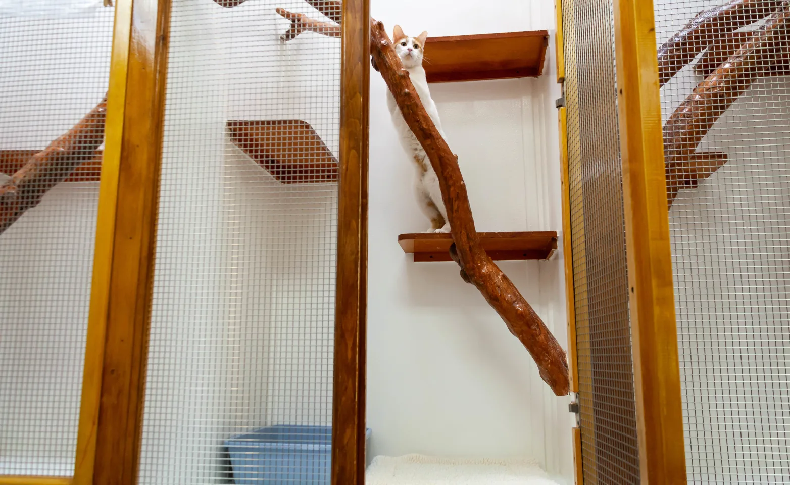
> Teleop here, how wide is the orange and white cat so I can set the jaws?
I'd put it at 0.5 ft.
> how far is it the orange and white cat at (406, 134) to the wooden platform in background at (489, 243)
Close to 1.4 ft.
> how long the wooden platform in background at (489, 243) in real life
It's about 1.6 ft long.
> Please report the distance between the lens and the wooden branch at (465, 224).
The camera is 5.8 ft from the wooden branch at (465, 224).
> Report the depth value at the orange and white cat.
I'd say 6.5 ft.
